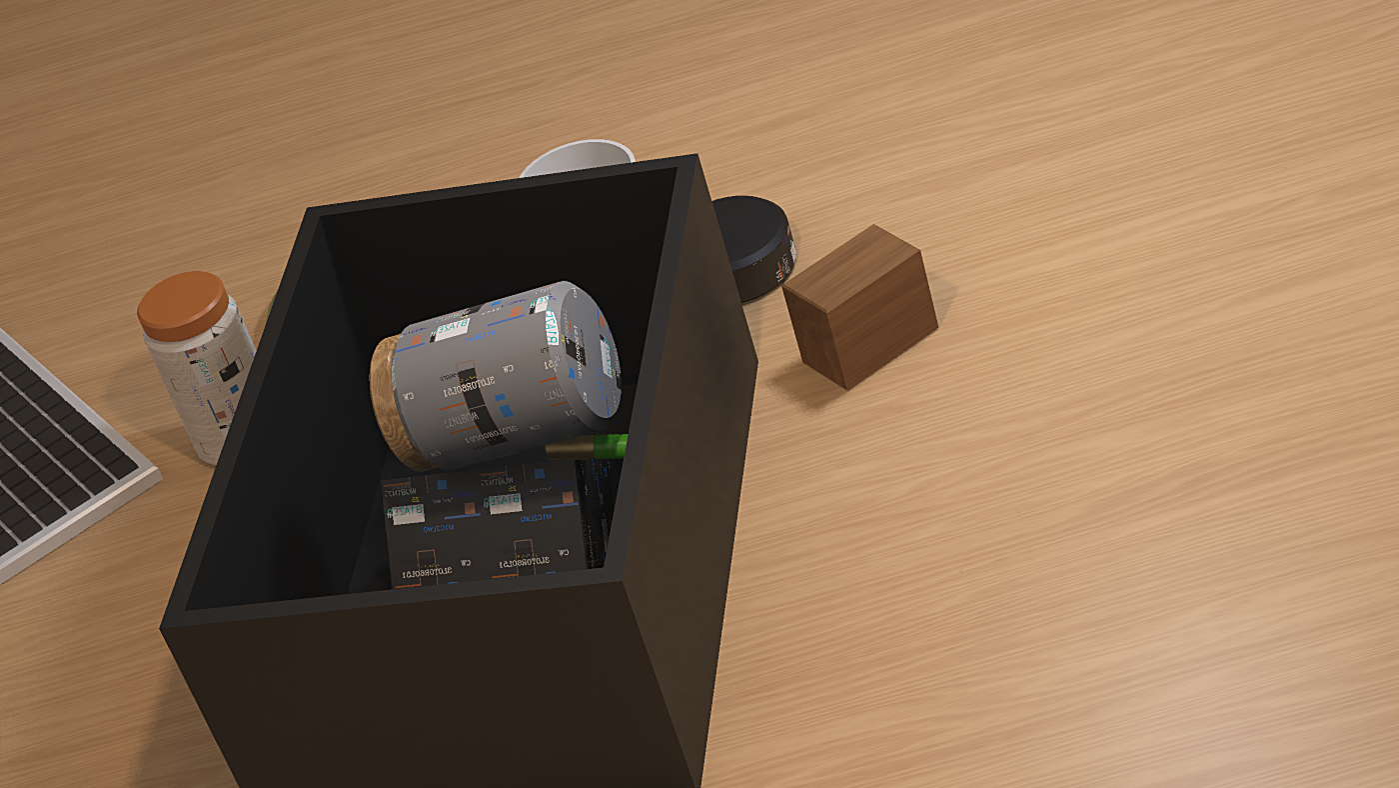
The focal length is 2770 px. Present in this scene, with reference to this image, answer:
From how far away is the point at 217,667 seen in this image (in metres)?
1.510

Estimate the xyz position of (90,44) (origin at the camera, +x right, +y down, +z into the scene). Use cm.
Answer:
(-52.3, -30.0, 238.3)

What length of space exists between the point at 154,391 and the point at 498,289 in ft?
1.032

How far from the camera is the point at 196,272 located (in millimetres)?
1836

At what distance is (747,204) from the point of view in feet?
6.248

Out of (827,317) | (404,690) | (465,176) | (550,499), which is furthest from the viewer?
(465,176)

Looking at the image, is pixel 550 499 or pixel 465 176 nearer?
pixel 550 499

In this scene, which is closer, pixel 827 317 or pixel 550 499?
pixel 550 499

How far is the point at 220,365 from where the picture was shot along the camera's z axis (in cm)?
182.0

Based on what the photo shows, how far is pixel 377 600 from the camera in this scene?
146.9 centimetres

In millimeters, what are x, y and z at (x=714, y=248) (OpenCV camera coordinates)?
(10, -91, 1738)

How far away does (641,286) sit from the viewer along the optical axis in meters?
1.780

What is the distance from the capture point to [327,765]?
5.095 ft

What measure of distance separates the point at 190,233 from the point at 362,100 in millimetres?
187

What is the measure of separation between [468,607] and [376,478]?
1.218 feet

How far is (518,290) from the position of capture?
179.3 centimetres

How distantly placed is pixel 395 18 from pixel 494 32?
10.4 centimetres
